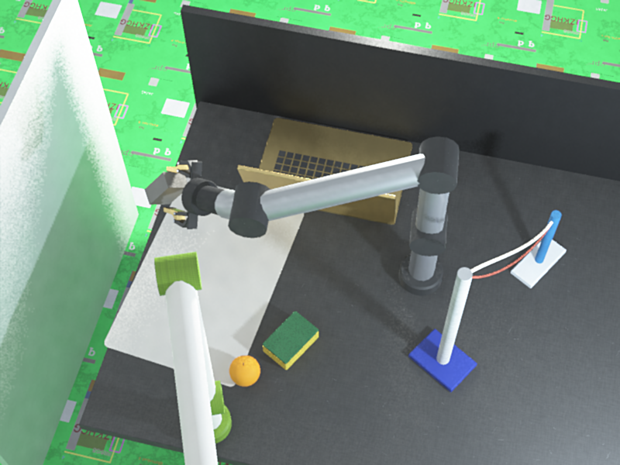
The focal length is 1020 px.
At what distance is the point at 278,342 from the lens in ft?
6.92

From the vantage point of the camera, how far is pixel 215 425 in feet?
6.58

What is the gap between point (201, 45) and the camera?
2.29 m

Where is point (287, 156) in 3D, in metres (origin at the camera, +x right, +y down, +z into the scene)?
(-0.051, -0.175, 2.374)

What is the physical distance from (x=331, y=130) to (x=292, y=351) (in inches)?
22.93

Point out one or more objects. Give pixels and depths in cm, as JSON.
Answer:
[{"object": "block", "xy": [165, 188], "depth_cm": 201.3}]

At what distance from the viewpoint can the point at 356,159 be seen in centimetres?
237.0

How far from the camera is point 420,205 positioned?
1954mm

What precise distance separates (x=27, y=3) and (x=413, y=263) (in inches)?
78.93

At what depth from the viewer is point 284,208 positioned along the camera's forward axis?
1844mm

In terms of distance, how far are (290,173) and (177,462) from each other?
0.87 metres

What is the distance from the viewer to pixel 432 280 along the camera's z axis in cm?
218.3

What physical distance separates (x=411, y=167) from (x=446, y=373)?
0.49 m

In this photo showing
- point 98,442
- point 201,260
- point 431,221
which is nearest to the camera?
point 431,221

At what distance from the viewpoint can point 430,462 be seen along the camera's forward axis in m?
2.02

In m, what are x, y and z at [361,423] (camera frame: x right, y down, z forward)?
(0.104, 0.384, 2.058)

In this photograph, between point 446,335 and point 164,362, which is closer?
point 446,335

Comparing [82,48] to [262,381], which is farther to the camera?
[82,48]
